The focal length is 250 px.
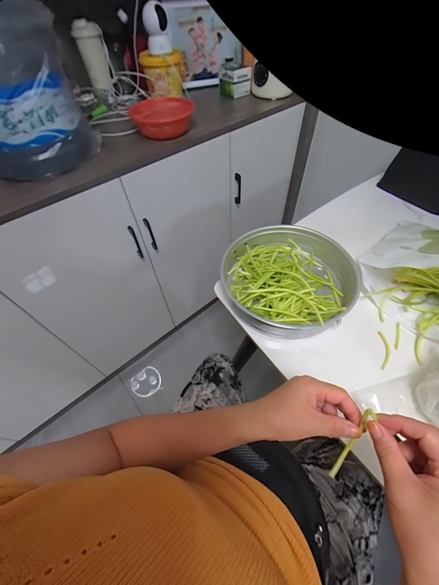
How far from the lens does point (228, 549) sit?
208 millimetres

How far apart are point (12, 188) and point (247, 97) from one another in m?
0.83

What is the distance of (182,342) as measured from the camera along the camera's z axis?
1.32 m

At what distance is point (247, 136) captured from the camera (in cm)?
82.0

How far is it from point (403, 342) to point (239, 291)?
12.41 inches

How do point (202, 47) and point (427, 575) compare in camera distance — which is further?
point (202, 47)

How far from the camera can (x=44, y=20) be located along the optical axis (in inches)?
19.23

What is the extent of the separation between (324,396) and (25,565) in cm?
27.3

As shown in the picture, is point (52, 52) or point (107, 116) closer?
point (52, 52)

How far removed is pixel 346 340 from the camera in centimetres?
46.0

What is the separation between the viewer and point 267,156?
94.5 centimetres

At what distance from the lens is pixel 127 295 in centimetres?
98.2

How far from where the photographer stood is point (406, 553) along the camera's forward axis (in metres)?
0.20

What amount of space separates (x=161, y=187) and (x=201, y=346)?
2.768 ft

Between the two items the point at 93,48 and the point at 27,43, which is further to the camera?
the point at 93,48

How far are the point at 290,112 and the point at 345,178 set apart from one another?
1.501 feet

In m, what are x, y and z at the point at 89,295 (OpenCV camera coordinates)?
(-0.475, 0.011, 0.897)

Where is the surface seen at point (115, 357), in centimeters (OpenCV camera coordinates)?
(-46.9, 29.1, 110.7)

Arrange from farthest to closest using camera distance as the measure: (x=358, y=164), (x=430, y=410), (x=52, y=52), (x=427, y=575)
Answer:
(x=358, y=164) → (x=52, y=52) → (x=430, y=410) → (x=427, y=575)

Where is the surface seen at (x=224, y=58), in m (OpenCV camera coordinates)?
(0.019, -0.894, 0.939)

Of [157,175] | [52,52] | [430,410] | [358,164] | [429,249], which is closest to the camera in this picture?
[430,410]

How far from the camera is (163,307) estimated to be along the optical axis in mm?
1105

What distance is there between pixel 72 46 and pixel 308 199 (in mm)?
1082
